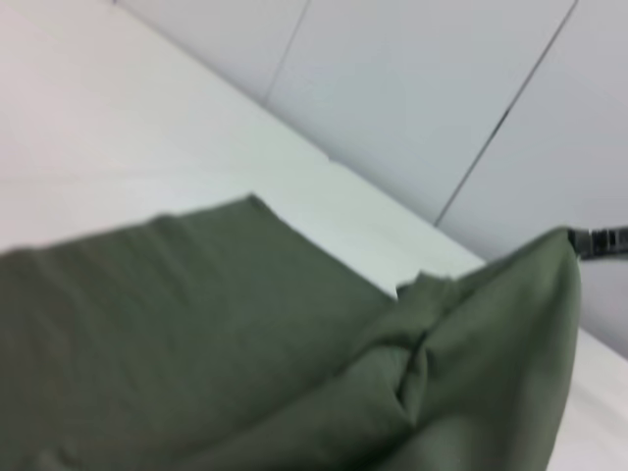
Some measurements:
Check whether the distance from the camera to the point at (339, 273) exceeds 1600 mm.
no
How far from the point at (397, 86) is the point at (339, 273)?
486 mm
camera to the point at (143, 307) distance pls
444 mm
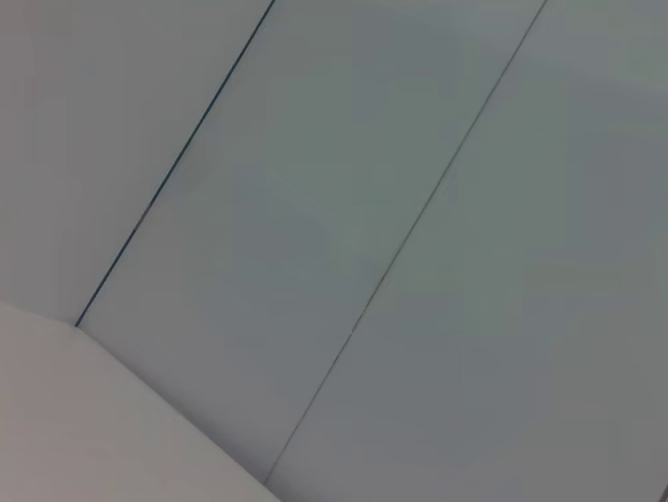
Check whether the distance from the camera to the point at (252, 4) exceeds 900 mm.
yes
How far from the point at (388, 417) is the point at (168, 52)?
576 mm
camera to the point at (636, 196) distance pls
910 mm
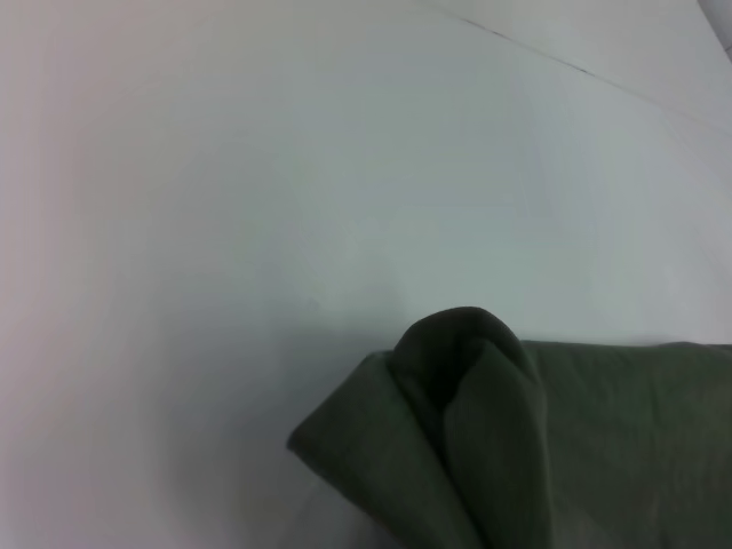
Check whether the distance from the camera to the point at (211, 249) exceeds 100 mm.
yes
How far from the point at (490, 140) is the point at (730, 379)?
223 mm
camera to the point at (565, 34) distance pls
613 mm
